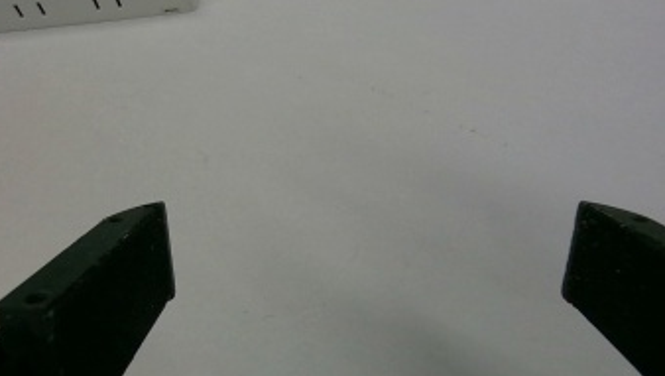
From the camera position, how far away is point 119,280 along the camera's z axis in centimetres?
7.3

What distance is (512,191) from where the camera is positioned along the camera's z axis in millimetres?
166

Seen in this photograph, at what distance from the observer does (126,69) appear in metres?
0.222

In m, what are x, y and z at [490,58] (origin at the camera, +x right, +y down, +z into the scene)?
(0.081, -0.066, 0.218)

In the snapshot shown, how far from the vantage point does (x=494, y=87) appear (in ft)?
0.670

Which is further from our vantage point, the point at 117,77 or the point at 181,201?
the point at 117,77

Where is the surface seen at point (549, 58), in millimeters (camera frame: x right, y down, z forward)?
(110, -66, 217)

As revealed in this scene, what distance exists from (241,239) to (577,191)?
5.10 inches

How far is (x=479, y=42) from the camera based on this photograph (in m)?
0.227

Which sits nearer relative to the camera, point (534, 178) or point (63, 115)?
point (534, 178)

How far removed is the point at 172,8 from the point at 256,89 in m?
0.092

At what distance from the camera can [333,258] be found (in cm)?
15.1

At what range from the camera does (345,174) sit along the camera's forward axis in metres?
0.174

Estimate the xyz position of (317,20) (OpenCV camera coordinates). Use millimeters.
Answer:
(-8, -96, 245)

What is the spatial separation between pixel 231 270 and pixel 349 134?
0.078 meters

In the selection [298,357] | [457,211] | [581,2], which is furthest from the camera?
[581,2]

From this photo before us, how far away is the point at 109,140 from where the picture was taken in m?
0.191

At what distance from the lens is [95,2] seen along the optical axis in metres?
0.244

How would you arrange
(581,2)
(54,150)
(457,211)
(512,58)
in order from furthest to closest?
(581,2)
(512,58)
(54,150)
(457,211)

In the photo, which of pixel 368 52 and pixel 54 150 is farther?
pixel 368 52

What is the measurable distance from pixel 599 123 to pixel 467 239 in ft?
0.294

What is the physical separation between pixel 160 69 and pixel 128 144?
0.175 ft

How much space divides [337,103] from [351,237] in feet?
0.239
